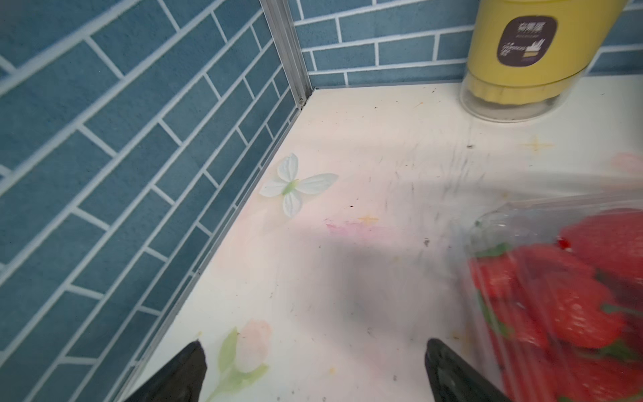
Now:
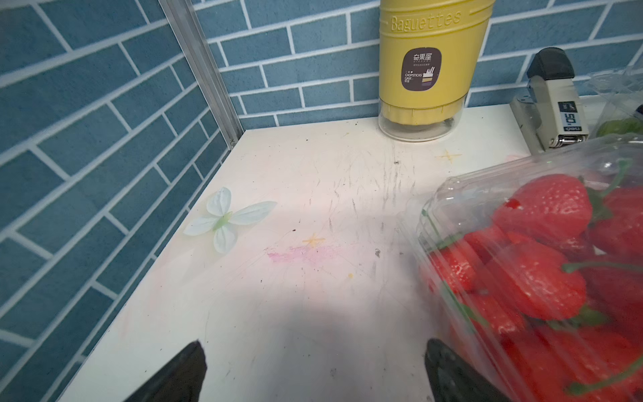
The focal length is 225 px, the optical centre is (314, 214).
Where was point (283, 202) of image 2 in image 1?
[344, 176]
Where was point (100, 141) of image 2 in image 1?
[199, 109]
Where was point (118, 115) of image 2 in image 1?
[211, 85]
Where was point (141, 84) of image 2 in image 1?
[228, 51]
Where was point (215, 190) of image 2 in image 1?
[284, 155]
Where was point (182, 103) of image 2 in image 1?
[259, 65]
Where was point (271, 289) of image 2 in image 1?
[327, 255]
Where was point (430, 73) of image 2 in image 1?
[537, 47]
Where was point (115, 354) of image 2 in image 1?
[217, 278]
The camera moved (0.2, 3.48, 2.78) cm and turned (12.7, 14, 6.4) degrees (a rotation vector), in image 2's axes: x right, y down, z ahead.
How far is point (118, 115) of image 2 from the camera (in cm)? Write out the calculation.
In image 1: (211, 85)
Lens distortion: small, but non-square pixels can throw off triangulation
Depth by eye ≈ 29.5 cm
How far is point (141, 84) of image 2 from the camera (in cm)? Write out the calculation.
In image 1: (228, 51)
Lens distortion: small, but non-square pixels can throw off triangulation
Depth by eye ≈ 31.7 cm
